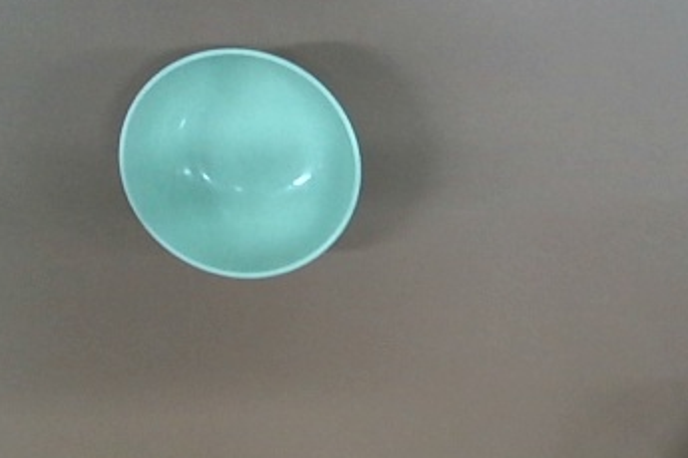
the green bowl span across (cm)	13.4
